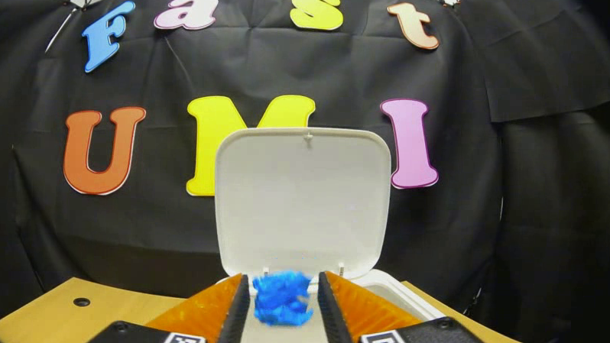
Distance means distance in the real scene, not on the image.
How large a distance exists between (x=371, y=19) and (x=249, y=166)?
36.36 inches

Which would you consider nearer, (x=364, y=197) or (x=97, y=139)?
(x=364, y=197)

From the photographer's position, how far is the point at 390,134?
70.2 cm

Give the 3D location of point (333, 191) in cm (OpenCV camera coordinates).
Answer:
(3.1, 2.4, 25.9)

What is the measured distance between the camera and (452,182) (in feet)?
2.280

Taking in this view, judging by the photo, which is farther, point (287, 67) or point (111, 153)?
point (287, 67)

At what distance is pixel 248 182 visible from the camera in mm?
247

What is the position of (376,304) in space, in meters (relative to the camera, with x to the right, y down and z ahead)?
(0.035, 0.070, 0.095)

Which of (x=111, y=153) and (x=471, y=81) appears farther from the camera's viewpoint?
(x=471, y=81)

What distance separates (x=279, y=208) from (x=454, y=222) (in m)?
0.706

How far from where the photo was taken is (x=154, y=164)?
577mm

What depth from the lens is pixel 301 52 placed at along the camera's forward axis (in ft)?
2.337

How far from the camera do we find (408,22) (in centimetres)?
74.2

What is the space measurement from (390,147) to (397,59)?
37.4cm

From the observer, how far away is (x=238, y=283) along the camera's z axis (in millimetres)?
130

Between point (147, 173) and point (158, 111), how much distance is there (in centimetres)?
20.8

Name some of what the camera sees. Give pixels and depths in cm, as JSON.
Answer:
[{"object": "bin", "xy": [405, 293], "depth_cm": 21.4}]

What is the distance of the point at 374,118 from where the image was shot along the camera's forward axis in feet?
2.342
